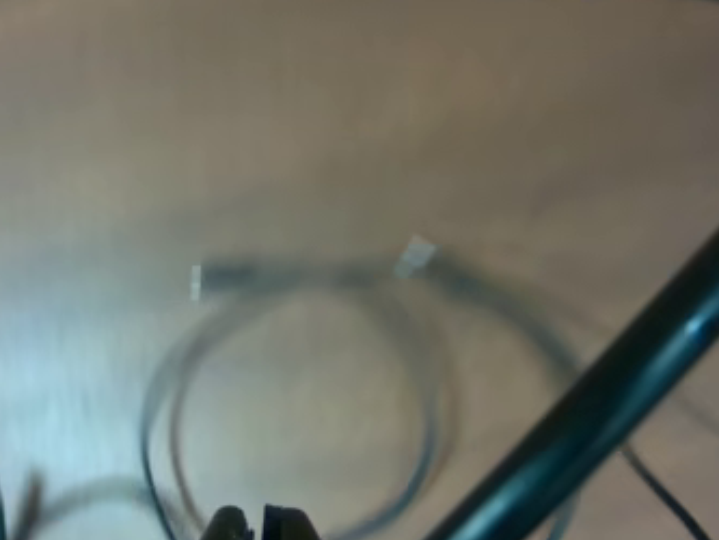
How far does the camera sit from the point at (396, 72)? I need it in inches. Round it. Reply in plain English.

About 14 inches.

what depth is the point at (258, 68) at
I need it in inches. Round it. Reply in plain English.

Close to 15 inches.

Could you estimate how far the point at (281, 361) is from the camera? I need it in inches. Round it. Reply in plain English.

Close to 13 inches.

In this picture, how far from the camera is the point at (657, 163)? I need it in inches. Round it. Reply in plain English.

I'd estimate 13 inches.

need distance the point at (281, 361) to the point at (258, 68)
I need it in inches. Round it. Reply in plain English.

I'd say 6 inches.

